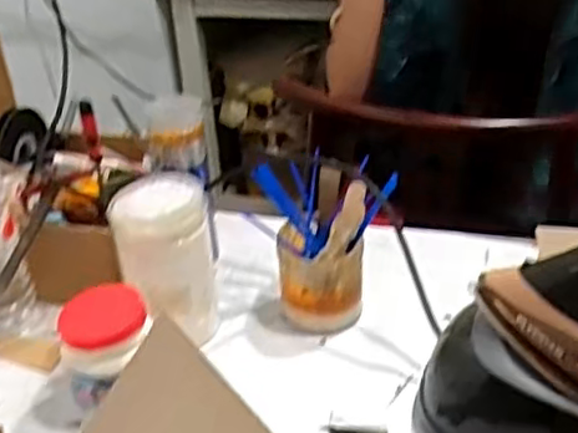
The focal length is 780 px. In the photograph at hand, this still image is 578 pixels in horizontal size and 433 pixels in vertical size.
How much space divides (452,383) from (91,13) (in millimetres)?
1112

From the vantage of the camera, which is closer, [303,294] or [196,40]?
[303,294]

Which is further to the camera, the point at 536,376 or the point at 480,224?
the point at 480,224

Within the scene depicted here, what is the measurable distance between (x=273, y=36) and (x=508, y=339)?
4.679ft

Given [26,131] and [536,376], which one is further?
[26,131]

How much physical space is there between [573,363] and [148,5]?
1.328 meters

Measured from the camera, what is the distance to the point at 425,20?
1147 mm

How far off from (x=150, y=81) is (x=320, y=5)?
0.437 metres

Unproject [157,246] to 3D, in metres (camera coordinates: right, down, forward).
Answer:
(-0.112, 0.026, 0.671)

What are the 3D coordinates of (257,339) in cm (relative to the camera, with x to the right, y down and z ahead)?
(-3.0, 11.8, 74.9)

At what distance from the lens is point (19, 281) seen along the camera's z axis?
2.473 feet

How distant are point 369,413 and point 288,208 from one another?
0.690ft

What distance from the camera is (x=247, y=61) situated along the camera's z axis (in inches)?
75.79

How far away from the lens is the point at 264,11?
5.986ft

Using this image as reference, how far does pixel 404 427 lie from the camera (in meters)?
0.646

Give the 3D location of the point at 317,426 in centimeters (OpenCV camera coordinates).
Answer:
(2.3, 17.5, 64.9)

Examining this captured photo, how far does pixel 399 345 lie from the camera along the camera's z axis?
734 mm

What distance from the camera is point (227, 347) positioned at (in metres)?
0.730

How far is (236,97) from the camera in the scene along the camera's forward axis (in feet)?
6.459

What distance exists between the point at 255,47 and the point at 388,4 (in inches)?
31.35

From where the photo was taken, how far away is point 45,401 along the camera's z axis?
69.4 centimetres

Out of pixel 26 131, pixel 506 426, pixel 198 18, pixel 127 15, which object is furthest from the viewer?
pixel 198 18

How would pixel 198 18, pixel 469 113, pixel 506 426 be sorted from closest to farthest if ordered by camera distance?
pixel 506 426 < pixel 469 113 < pixel 198 18
